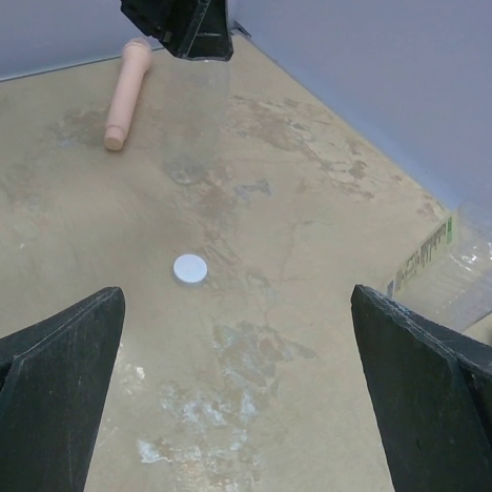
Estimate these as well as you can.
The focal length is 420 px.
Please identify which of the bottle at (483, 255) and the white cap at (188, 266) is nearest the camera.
bottle
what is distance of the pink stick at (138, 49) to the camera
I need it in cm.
64.7
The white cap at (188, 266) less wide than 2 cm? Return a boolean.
False
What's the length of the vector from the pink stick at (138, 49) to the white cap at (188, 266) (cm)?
38.8
